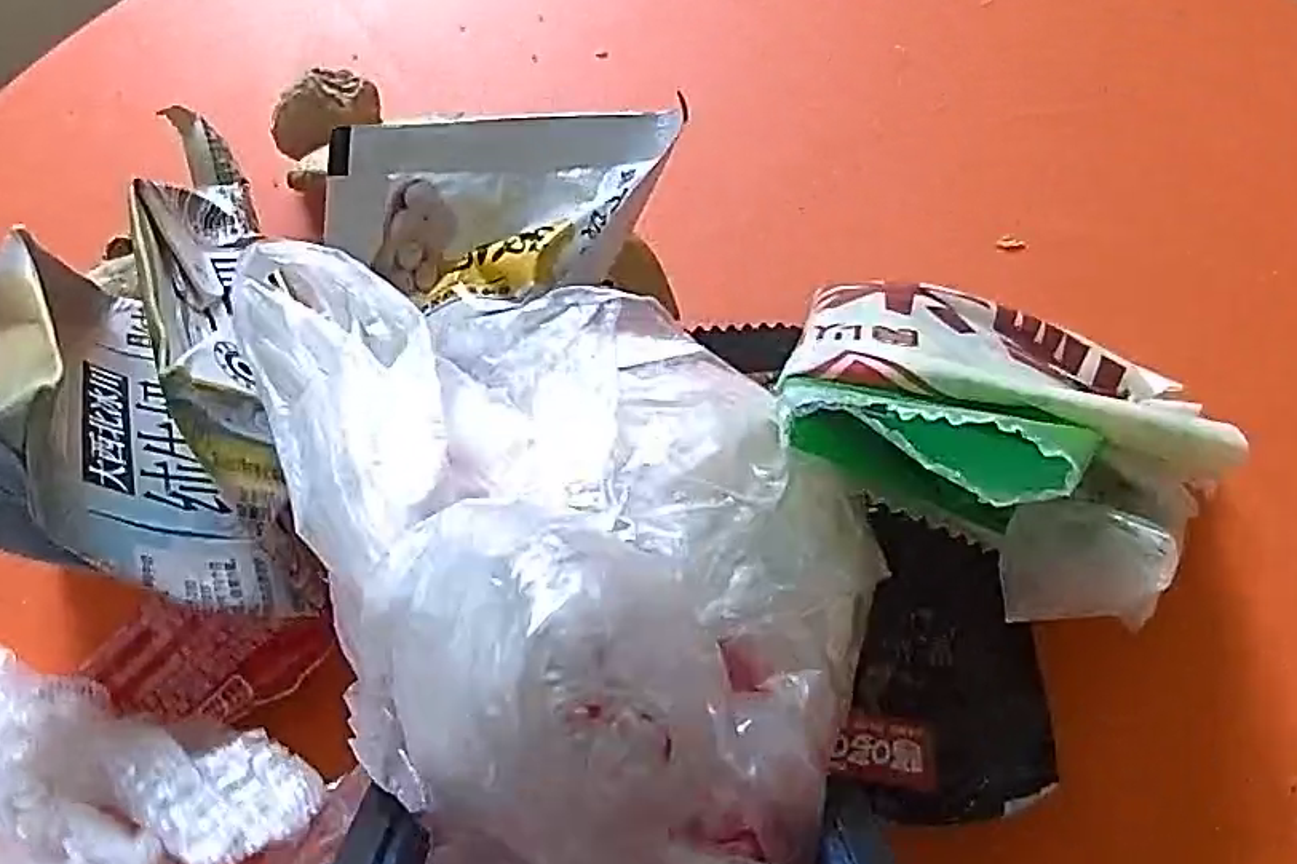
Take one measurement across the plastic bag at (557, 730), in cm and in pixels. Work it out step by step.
Actual size ≈ 5.3 cm
Edges: (361, 761), (847, 686)
Size in the image = √((847 − 361)² + (761 − 686)²) = 492 px
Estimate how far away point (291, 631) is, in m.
0.158
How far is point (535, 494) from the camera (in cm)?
10.5
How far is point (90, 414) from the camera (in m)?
0.142
